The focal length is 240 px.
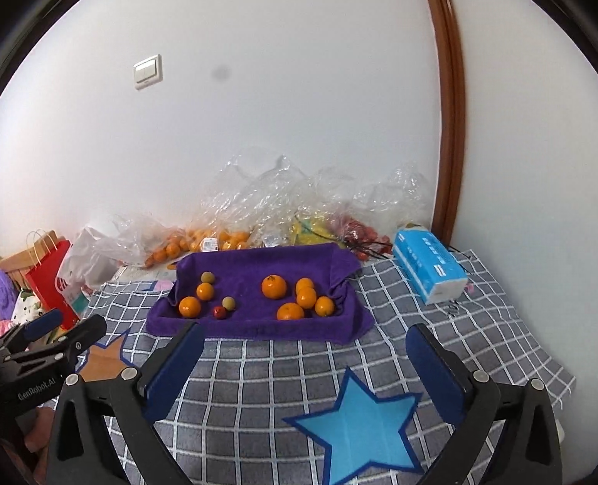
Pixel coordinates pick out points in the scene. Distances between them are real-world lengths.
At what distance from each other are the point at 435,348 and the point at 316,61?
607 millimetres

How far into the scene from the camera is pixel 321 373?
28.3 cm

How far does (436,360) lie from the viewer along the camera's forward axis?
7.2cm

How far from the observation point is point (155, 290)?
18.02 inches

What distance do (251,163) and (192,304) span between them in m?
0.37

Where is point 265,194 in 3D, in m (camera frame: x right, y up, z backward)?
(-0.079, 0.114, -0.557)

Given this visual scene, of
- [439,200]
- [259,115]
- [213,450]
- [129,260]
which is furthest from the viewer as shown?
[439,200]

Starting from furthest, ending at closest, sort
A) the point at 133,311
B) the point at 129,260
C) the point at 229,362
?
the point at 129,260 → the point at 133,311 → the point at 229,362

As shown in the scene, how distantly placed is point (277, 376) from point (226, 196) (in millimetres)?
421

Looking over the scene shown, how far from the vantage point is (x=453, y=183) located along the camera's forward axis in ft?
1.82

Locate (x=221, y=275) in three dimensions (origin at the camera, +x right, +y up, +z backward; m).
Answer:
(-0.168, -0.069, -0.490)

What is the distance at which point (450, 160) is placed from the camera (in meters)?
0.54

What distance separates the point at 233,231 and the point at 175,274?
0.589 feet

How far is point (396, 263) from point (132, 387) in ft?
1.56

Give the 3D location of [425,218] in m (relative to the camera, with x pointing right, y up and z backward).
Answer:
(0.392, 0.080, -0.662)

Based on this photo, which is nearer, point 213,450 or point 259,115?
point 213,450

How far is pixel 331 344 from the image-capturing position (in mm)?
326

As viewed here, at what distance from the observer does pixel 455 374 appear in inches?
2.38

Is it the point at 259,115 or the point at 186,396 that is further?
the point at 259,115

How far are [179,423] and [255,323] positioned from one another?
0.19m

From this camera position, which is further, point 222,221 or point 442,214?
point 442,214

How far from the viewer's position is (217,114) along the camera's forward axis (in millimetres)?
504

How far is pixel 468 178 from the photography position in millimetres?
507
